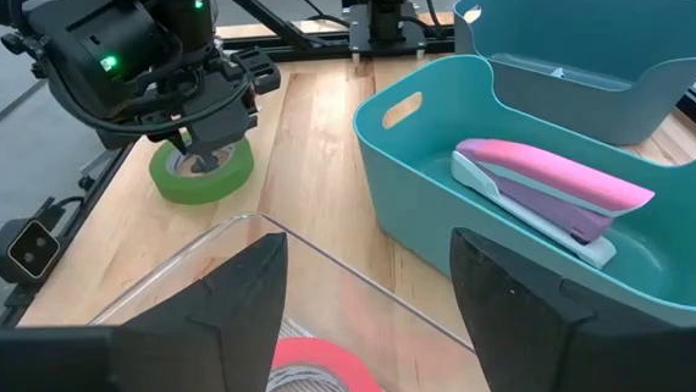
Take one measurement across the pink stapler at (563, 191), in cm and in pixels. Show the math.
True span ≈ 13.6 cm
Edges: (480, 139), (611, 222)
Span in the image = √((611 − 480)² + (222 − 139)²) = 155 px
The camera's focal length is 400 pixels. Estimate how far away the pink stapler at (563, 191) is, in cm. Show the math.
Depth = focal length × true span / span in the image = 400 × 13.6 / 155 = 35.1 cm
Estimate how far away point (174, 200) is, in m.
0.447
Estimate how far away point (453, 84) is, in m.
0.410
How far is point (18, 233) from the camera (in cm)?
35.7
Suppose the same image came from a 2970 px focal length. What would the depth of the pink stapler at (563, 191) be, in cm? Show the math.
Depth = focal length × true span / span in the image = 2970 × 13.6 / 155 = 260.6 cm
